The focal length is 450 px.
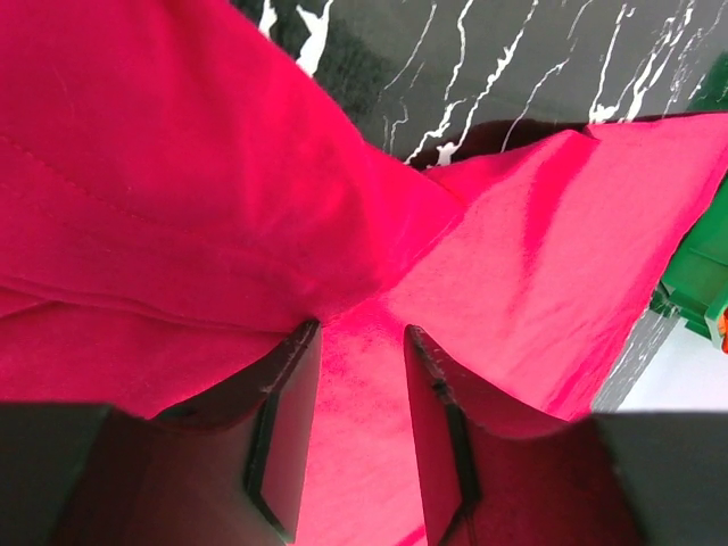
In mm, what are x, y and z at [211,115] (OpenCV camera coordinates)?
(-32, -34, 92)

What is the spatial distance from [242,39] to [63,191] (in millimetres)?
46

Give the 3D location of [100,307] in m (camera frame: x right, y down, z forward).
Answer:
(-0.062, 0.007, 0.103)

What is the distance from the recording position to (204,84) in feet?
0.289

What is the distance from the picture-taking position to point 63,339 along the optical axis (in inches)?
3.98

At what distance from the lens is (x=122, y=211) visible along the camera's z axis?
9.1 cm

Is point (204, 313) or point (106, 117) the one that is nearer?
point (106, 117)

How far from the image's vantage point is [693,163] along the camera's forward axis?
325 millimetres

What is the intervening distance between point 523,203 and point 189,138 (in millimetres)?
150

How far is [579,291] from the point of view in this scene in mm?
302

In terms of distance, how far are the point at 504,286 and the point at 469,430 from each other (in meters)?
0.164

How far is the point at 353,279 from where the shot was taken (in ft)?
0.459

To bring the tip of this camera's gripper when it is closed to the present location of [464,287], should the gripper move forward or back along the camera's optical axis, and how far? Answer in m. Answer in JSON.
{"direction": "forward", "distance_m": 0.051}

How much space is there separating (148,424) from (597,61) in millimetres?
217

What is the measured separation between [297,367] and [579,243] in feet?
0.686

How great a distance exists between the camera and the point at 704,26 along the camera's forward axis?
0.775ft

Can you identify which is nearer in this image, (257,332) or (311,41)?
(311,41)

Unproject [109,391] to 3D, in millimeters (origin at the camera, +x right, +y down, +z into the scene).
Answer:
(-67, 30, 115)

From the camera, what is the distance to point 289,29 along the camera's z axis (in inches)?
3.96

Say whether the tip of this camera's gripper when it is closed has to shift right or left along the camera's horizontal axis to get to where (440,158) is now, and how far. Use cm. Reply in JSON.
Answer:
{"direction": "right", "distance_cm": 2.8}

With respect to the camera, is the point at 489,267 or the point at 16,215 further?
the point at 489,267

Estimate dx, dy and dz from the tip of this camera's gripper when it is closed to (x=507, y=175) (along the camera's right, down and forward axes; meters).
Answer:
(0.054, -0.056, 0.013)

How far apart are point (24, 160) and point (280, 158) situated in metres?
0.050

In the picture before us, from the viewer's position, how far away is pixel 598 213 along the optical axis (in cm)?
25.7

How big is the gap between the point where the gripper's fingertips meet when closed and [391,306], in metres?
0.028

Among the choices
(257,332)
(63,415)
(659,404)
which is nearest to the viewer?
(63,415)

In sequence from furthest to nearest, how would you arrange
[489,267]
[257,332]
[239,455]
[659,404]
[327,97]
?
[659,404] > [489,267] > [257,332] > [327,97] > [239,455]
